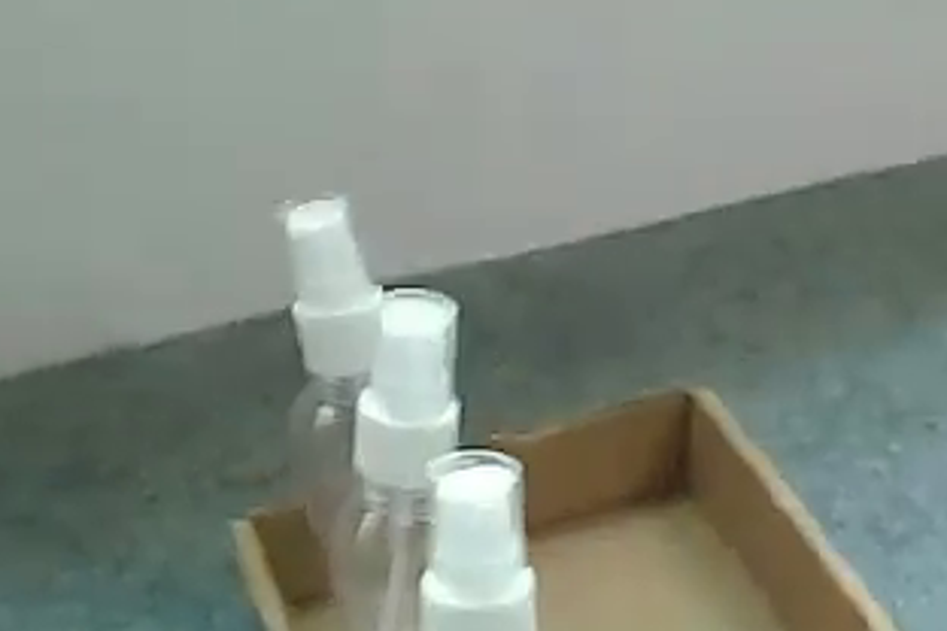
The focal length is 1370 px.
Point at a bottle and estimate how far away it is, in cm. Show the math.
Location: (332, 313)
Edge pixels: (330, 198), (339, 516)
Size in pixels = √((339 - 330)² + (516 - 198)²) = 318 px
True size ≈ 7.8 cm
Depth = focal length · true size / size in pixels = 1370 · 7.8 / 318 = 33.6 cm
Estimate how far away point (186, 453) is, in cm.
48.4
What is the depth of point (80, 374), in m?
0.52
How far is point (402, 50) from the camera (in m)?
0.49
